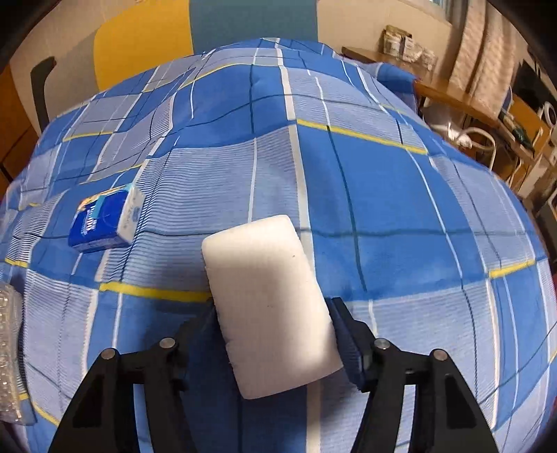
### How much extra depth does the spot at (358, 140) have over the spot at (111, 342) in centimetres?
6.9

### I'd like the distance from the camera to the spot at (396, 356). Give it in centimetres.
6.3

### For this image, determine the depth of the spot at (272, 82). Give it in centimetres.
20.1

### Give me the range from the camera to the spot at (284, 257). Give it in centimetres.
11.5

